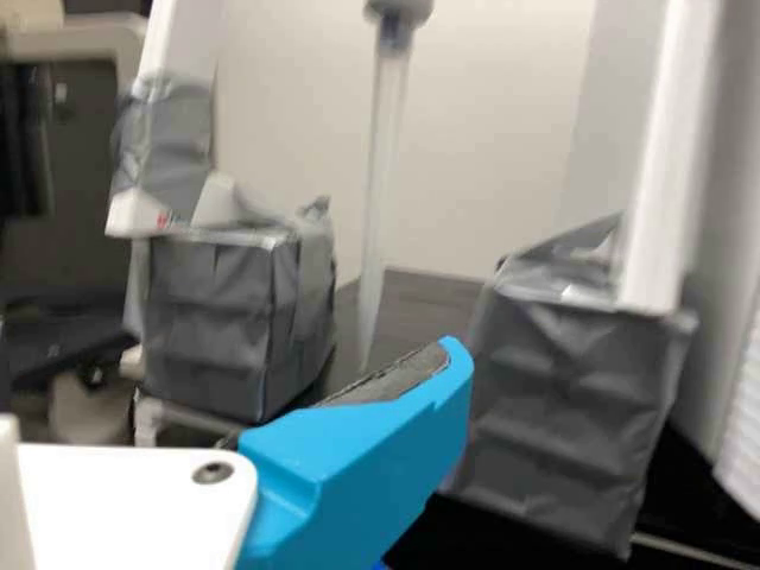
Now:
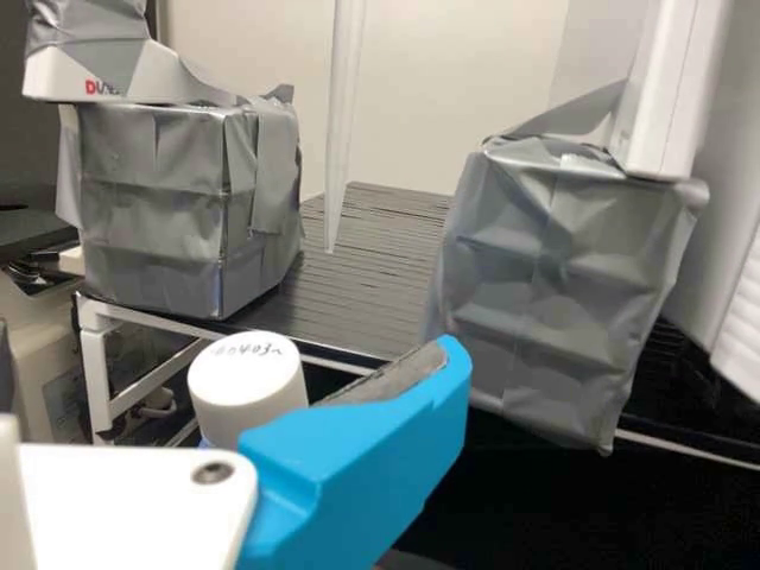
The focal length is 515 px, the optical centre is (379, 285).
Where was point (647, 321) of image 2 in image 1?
[652, 435]
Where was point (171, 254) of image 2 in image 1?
[222, 361]
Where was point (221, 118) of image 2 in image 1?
[270, 248]
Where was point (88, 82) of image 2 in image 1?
[160, 216]
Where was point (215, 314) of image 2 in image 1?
[258, 415]
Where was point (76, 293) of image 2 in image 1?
[134, 394]
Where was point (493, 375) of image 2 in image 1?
[515, 482]
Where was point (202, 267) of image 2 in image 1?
[248, 373]
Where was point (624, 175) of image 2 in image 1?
[617, 309]
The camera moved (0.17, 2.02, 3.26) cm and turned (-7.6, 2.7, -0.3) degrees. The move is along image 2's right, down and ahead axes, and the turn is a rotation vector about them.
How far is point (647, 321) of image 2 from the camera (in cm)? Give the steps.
In image 1: (652, 435)
Lens distortion: small
With the camera's turn undone = (652, 435) rotated by (7.6, -2.7, 0.3) degrees = (614, 362)
Parallax in y = 362 - 321 = 41 px
Pixels from centre = 362 - 285 = 77 px
Depth = (focal length · move down - pixels from centre · move ahead) / parallax = (515 · 2.02 - 77 · 3.26) / 41 = (1040.3 - 251.02) / 41 = 789.28 / 41 = 19.3 cm
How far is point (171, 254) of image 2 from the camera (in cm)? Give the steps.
In image 1: (222, 361)
Lens distortion: small
With the camera's turn undone = (222, 361) rotated by (7.6, -2.7, 0.3) degrees = (197, 292)
Parallax in y = 292 - 254 = 38 px
Pixels from centre = 292 - 285 = 7 px
Depth = (focal length · move down - pixels from centre · move ahead) / parallax = (515 · 2.02 - 7 · 3.26) / 38 = (1040.3 - 22.82) / 38 = 1017.48 / 38 = 26.8 cm
